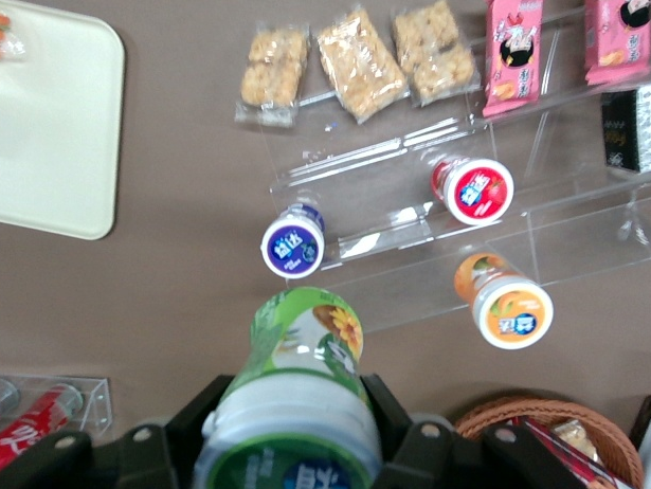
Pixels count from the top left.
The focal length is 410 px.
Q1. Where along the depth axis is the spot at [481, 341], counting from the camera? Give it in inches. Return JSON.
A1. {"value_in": 22}

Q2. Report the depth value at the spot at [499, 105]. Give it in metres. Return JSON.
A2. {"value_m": 0.43}

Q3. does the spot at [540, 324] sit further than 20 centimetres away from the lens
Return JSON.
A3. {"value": true}

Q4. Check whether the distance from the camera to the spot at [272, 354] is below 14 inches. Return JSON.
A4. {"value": true}

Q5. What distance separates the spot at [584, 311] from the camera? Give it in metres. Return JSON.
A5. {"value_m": 0.55}

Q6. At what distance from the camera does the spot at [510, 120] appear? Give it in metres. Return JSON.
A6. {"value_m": 0.48}

